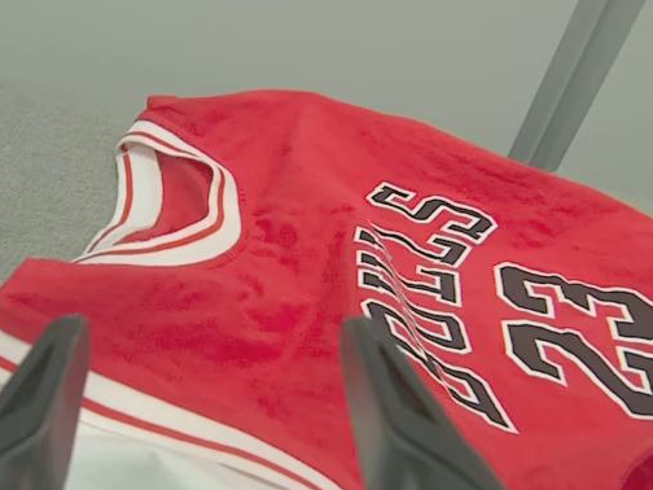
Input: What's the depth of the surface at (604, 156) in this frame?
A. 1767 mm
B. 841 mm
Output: B
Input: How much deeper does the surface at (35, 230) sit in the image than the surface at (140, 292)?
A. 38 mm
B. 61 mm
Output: B
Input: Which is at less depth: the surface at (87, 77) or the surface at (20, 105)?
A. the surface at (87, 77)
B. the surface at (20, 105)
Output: B
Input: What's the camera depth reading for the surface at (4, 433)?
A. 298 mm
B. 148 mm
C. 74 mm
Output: C
